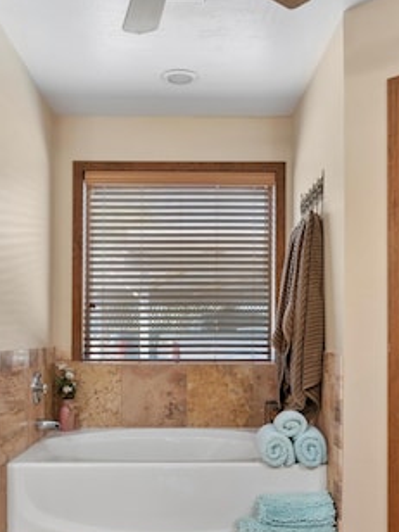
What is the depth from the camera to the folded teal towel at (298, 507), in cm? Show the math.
Opposite edges: (252, 512), (334, 507)
Actual span parallel to the image plane ~ 36.2 cm
Span in the image = sqrt((334 - 252)**2 + (512 - 507)**2) = 82 px
Focal length ~ 600 px
Depth = focal length * actual span / span in the image = 600 * 36.2 / 82 = 264.9 cm
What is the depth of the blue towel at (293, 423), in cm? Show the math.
Opposite edges: (278, 431), (300, 412)
Actual span parallel to the image plane ~ 13.9 cm
Span in the image = sqrt((300 - 278)**2 + (431 - 412)**2) = 29 px
Depth = focal length * actual span / span in the image = 600 * 13.9 / 29 = 287.6 cm
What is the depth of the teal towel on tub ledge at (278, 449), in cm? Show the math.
Opposite edges: (271, 425), (272, 468)
Actual span parallel to the image plane ~ 20.1 cm
Span in the image = sqrt((272 - 271)**2 + (468 - 425)**2) = 43 px
Depth = focal length * actual span / span in the image = 600 * 20.1 / 43 = 280.5 cm
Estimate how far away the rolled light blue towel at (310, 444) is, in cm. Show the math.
Opposite edges: (310, 425), (310, 468)
Actual span parallel to the image plane ~ 20.2 cm
Span in the image = 468 - 425 = 43 px
Depth = focal length * actual span / span in the image = 600 * 20.2 / 43 = 281.9 cm
